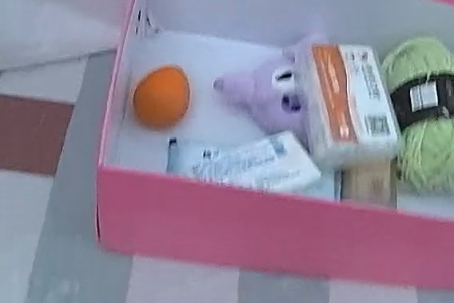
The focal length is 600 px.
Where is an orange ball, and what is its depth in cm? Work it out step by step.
Location: (159, 99)
Opposite edges: (161, 66), (161, 129)
Apparent size = 129 - 66 = 63 px
Physical size ≈ 4.6 cm
Distance from the camera = focal length × physical size / apparent size = 600 × 4.6 / 63 = 43.8 cm
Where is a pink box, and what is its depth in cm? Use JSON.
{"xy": [217, 5], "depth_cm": 45.4}
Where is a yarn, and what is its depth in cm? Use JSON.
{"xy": [444, 149], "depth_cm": 40.7}
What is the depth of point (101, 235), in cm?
37.3
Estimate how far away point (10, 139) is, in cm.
42.0
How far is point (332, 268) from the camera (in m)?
0.395
